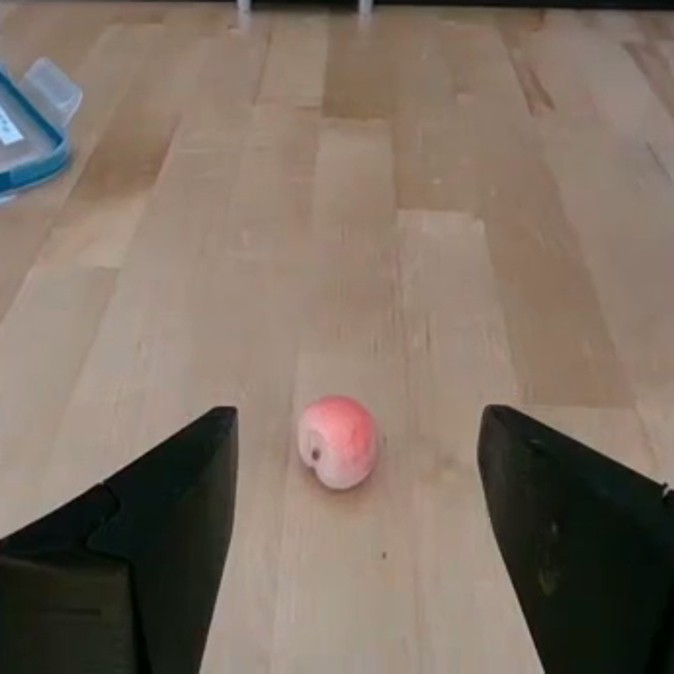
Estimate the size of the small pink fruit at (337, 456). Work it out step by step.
True size: about 3.3 cm
Endpoints: (337, 397), (337, 489)
Apparent size = 489 - 397 = 92 px
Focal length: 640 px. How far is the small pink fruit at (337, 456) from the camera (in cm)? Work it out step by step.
Distance = focal length * true size / apparent size = 640 * 3.3 / 92 = 23.0 cm
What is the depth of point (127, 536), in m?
0.064
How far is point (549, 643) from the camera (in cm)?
8.0
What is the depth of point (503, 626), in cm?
20.0
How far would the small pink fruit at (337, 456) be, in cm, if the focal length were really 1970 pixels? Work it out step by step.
Distance = focal length * true size / apparent size = 1970 * 3.3 / 92 = 70.7 cm
